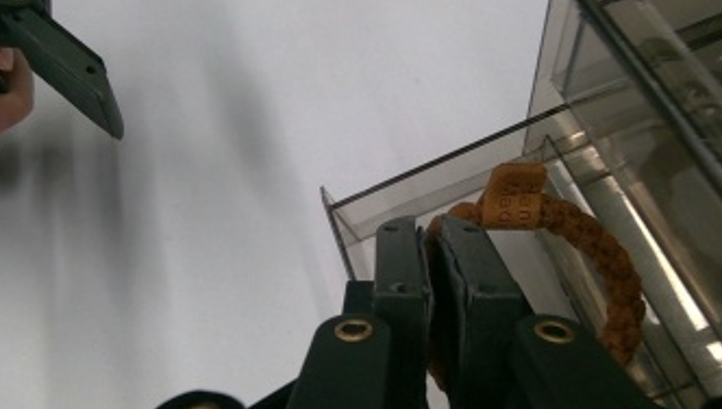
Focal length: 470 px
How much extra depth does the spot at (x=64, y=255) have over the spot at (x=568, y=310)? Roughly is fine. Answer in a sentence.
Along the optical axis, the spot at (x=64, y=255) lies beyond the spot at (x=568, y=310) by 6 centimeters.

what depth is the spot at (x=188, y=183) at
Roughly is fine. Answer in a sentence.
The spot at (x=188, y=183) appears at a camera distance of 23 centimeters.

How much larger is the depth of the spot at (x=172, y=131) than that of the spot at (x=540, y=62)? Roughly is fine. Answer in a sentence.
In this image, the spot at (x=172, y=131) is behind the spot at (x=540, y=62) by roughly 13 centimeters.

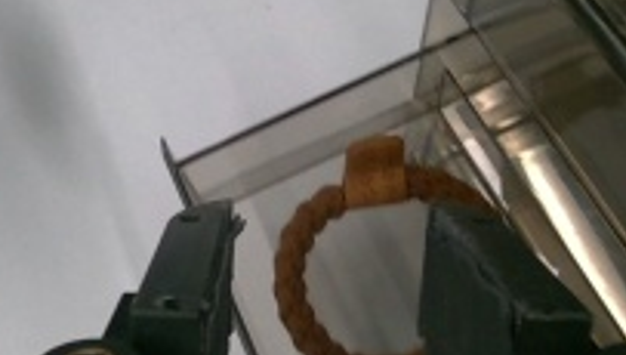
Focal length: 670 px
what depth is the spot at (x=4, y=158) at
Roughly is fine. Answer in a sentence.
The spot at (x=4, y=158) appears at a camera distance of 22 centimeters.

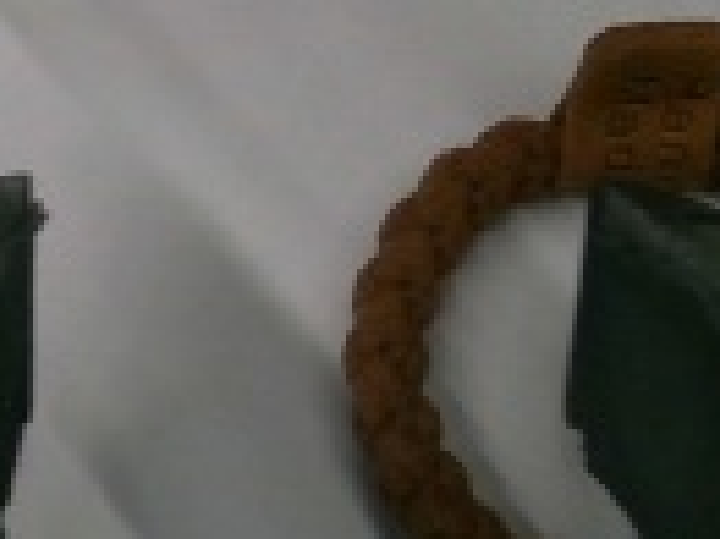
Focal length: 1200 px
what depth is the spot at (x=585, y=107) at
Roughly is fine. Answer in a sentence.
The spot at (x=585, y=107) appears at a camera distance of 11 centimeters.

